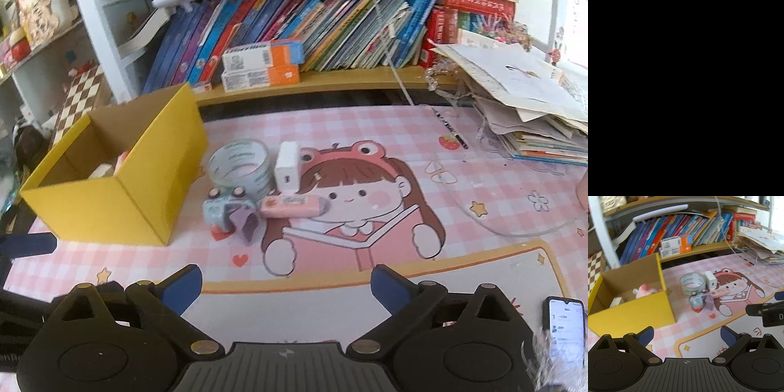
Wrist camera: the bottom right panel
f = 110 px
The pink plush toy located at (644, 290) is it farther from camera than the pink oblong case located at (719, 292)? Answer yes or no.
No
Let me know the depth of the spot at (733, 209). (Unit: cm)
The depth is 50.3 centimetres.
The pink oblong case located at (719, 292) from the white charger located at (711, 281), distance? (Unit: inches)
Around 1.8 inches, point to point.
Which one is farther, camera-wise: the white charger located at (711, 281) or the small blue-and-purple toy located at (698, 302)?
The white charger is further.
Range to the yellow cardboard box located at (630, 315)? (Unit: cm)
It's about 22.9 centimetres away.
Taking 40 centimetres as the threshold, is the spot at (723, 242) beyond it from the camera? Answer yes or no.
Yes
